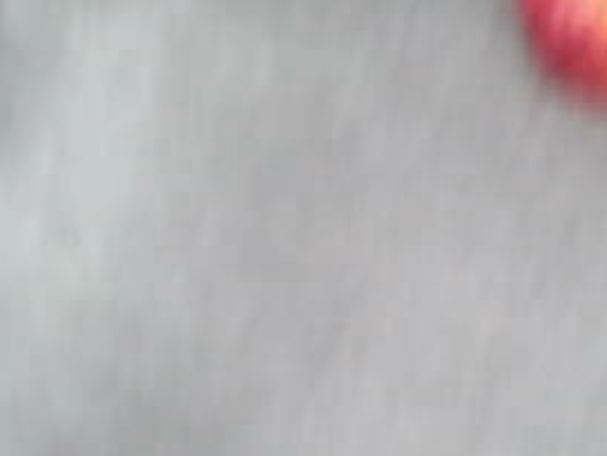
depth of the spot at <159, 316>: 421 mm.
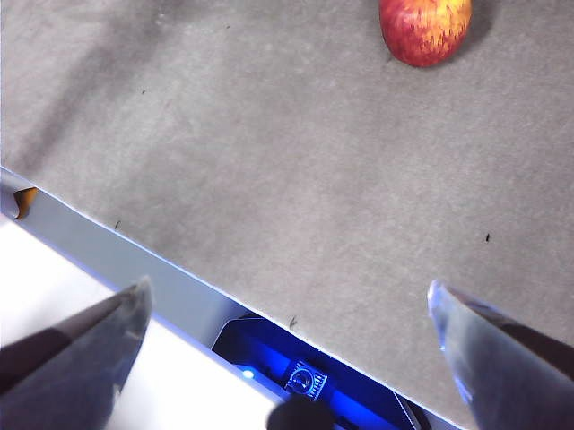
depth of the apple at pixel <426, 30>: 308 mm.
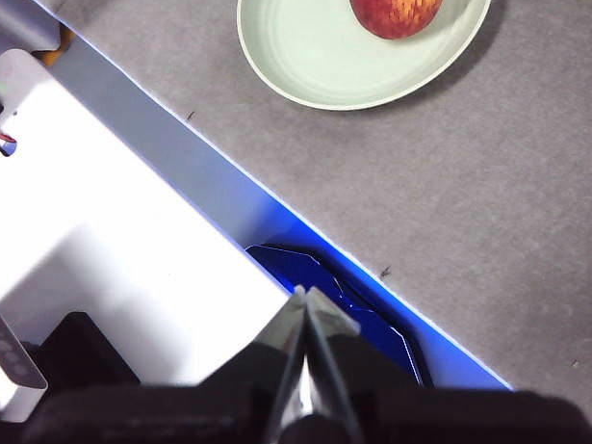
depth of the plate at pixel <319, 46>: 364 mm.
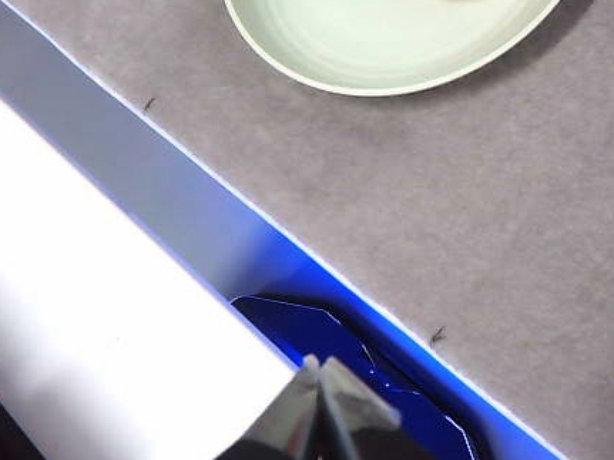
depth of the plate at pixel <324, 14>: 370 mm.
